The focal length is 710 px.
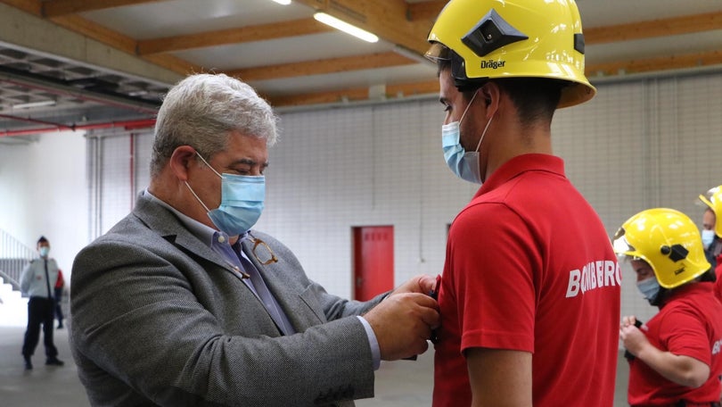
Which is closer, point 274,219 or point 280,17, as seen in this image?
point 280,17

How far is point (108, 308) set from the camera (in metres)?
1.61

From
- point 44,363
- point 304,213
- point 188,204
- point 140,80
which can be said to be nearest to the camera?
point 188,204

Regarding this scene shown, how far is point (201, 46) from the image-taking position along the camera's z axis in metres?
12.1

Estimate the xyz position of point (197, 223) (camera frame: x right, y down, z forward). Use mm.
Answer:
(-449, 55, 1939)

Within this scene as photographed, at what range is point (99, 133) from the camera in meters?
18.5

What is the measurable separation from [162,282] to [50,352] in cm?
1043

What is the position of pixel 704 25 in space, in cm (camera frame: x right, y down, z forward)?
(514, -266, 1058)

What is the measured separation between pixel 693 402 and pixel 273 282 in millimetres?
2397

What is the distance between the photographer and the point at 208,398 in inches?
60.1

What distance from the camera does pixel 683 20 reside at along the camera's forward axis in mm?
10664

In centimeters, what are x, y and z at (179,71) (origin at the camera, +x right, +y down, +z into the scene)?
(-353, -256, 1374)

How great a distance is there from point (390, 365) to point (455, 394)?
9508mm

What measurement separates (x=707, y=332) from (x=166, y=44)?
11.0 meters

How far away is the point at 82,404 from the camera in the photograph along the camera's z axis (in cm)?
797

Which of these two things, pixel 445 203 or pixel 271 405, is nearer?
pixel 271 405

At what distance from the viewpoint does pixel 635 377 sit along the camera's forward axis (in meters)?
3.56

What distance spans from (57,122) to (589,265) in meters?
17.9

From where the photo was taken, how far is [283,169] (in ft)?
53.1

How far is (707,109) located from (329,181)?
24.9ft

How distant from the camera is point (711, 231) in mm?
5895

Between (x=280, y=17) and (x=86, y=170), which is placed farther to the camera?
(x=86, y=170)

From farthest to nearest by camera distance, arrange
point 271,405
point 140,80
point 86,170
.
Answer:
point 86,170 > point 140,80 > point 271,405
